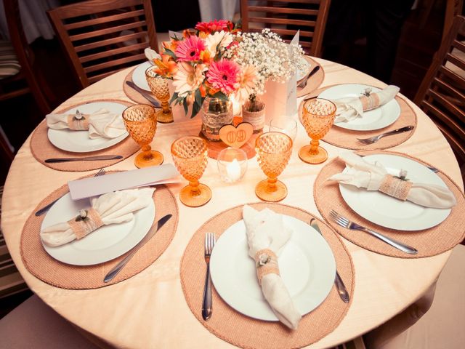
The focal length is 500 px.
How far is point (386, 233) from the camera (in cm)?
112.0
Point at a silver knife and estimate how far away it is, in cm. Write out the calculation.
Position in the image: (338, 278)
Endpoints: (312, 218), (347, 302)
Size in the image = sqrt((347 - 312)^2 + (302 - 218)^2) = 91 px
Actual size: about 18.5 cm
Distance = focal length * actual size / size in the image = 500 * 18.5 / 91 = 101.6 cm
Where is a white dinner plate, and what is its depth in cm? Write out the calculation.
Position in the image: (293, 267)
Endpoints: (210, 272), (335, 267)
Size in the image = sqrt((335 - 210)^2 + (272 - 267)^2) = 125 px
Actual size: about 26.0 cm
Distance = focal length * actual size / size in the image = 500 * 26.0 / 125 = 104.0 cm
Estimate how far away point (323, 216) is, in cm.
116.4
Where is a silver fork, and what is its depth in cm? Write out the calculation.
Position in the image: (370, 231)
Endpoints: (329, 214), (416, 253)
Size in the image = sqrt((416 - 329)^2 + (253 - 214)^2) = 95 px
Actual size: about 21.6 cm
Distance = focal length * actual size / size in the image = 500 * 21.6 / 95 = 113.7 cm
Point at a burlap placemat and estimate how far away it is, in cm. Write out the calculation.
Position in the image: (97, 270)
Endpoints: (25, 265), (174, 231)
Size in the image = sqrt((174 - 25)^2 + (265 - 231)^2) = 153 px
Actual size: about 33.4 cm
Distance = focal length * actual size / size in the image = 500 * 33.4 / 153 = 109.2 cm
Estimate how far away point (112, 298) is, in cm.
103.2
